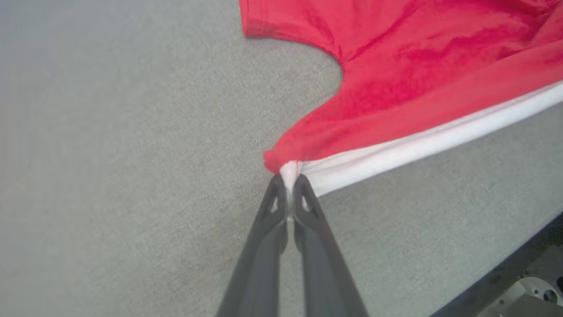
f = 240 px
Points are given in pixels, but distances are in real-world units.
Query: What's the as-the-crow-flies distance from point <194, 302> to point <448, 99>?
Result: About 25.7 cm apart.
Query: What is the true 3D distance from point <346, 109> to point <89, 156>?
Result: Looks like 23.5 cm.
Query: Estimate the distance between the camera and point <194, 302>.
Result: Estimated at 19.2 cm.
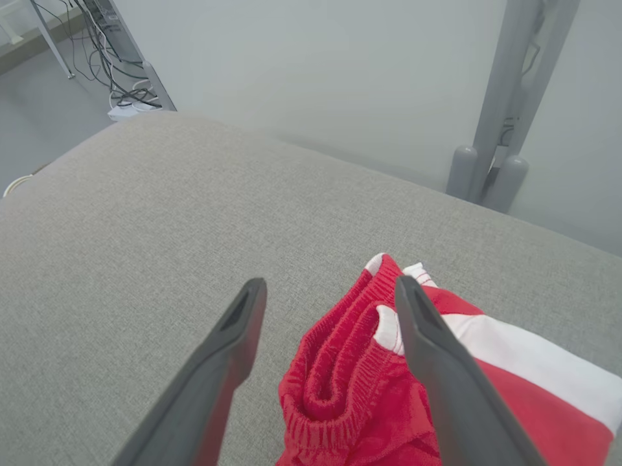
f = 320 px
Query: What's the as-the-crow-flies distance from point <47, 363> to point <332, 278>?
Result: About 23.6 cm apart.
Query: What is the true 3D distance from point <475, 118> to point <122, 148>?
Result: Looks like 51.4 cm.
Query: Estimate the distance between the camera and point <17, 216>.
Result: Estimated at 40.6 cm.
